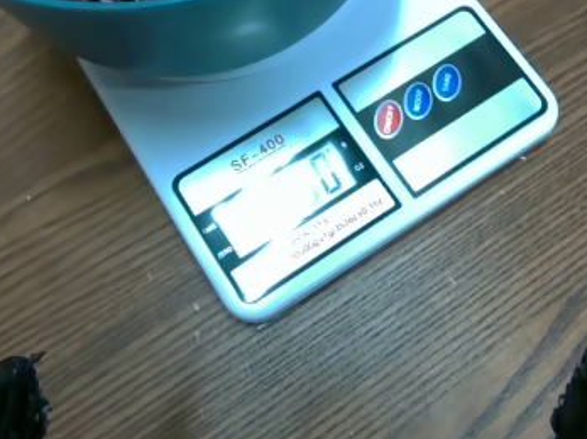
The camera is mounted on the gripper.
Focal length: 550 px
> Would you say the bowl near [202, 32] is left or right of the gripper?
left
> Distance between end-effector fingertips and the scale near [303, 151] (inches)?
approx. 4.9 in
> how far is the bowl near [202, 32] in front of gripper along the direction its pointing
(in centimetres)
approx. 8.6 cm
